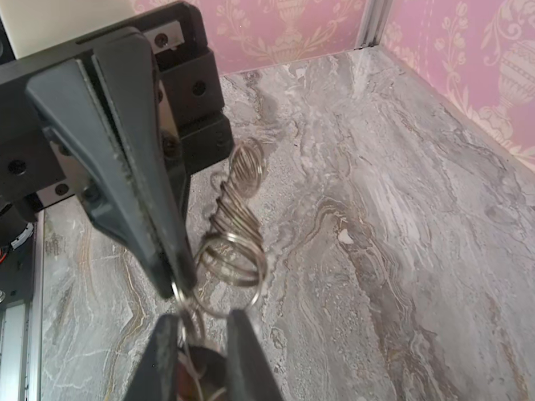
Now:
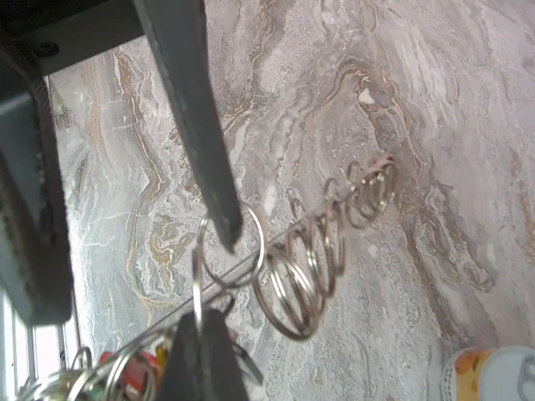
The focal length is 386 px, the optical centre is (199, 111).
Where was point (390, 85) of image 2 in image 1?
[366, 227]
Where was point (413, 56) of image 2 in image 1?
[385, 200]
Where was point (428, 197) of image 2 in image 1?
[412, 343]
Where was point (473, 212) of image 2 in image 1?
[459, 362]
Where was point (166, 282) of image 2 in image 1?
out of view
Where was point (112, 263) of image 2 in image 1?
out of view
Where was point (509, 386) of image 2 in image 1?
out of view
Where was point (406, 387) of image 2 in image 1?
out of view
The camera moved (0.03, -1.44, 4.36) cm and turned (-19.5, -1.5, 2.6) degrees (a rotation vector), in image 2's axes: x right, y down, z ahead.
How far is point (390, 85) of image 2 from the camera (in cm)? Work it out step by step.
Match in image 1: (366, 227)
Lens distortion: small, but non-square pixels can throw off triangulation
Depth ≈ 49.1 cm
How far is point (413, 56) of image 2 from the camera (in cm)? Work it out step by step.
Match in image 1: (385, 200)
Lens distortion: small, but non-square pixels can throw off triangulation
Depth ≈ 51.0 cm
